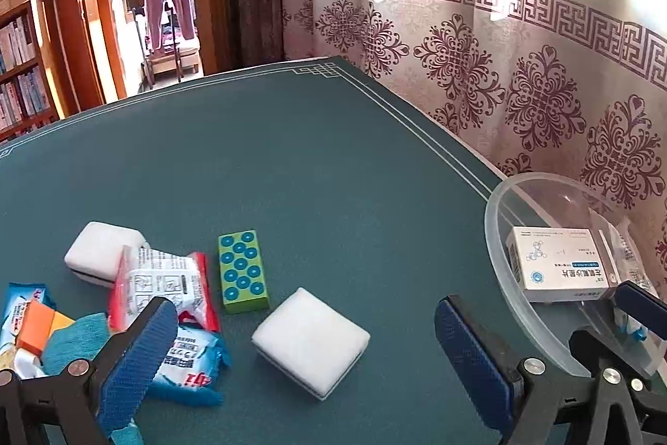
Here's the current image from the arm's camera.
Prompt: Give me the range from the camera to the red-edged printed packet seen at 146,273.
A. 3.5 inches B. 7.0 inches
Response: B

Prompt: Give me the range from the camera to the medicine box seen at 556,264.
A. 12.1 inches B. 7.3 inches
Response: B

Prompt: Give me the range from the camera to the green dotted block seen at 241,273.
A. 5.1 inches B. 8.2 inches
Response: B

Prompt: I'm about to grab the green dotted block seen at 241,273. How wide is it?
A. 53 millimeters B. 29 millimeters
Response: B

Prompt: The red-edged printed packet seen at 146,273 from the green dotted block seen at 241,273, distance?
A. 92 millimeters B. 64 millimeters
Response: B

